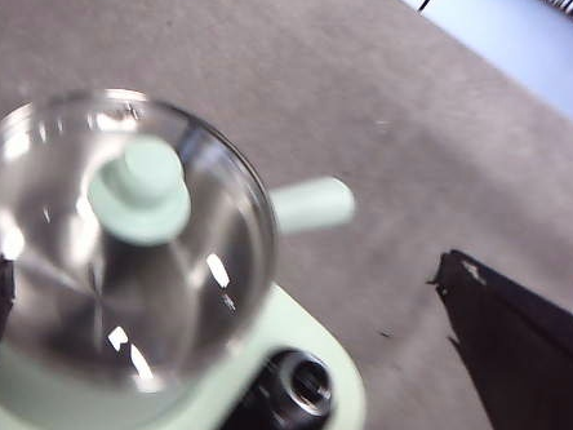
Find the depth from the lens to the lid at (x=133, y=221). around 26.7 cm
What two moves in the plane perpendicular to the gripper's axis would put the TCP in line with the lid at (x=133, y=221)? left 4.4 cm, down 6.1 cm
